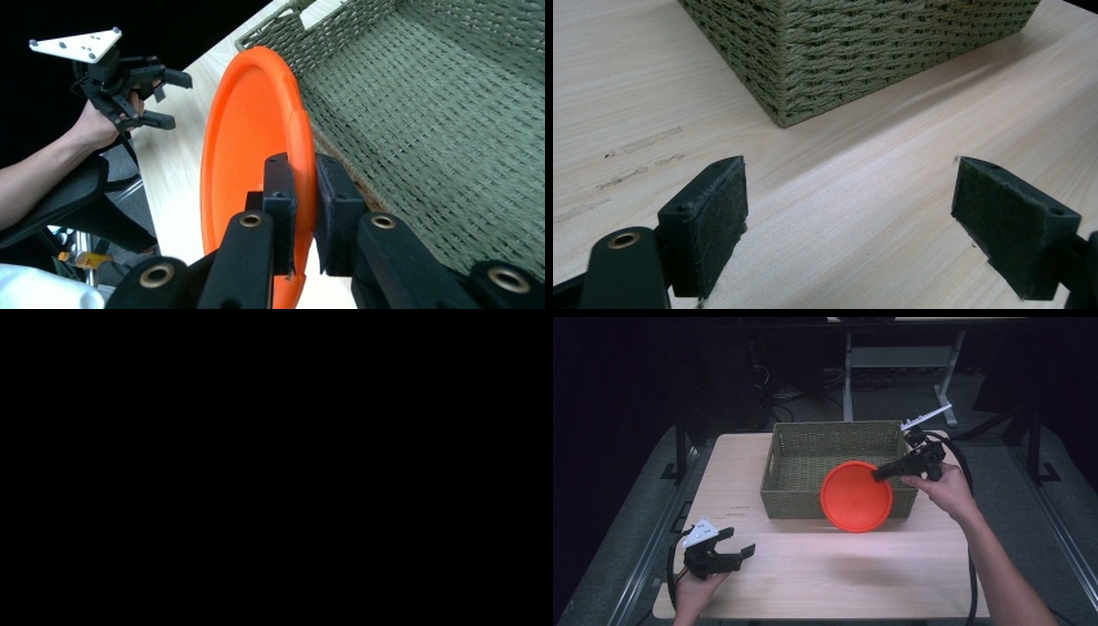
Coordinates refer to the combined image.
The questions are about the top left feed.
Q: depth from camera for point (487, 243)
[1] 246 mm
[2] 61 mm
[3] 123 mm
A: 1
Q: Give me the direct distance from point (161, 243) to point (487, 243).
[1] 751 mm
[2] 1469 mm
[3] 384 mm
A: 3
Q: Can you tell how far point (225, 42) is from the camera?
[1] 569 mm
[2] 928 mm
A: 1
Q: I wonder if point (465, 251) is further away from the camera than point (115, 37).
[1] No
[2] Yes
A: 1
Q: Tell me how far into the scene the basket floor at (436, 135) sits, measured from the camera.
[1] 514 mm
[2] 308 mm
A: 2
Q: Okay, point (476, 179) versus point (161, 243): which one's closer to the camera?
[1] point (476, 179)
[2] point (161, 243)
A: 1
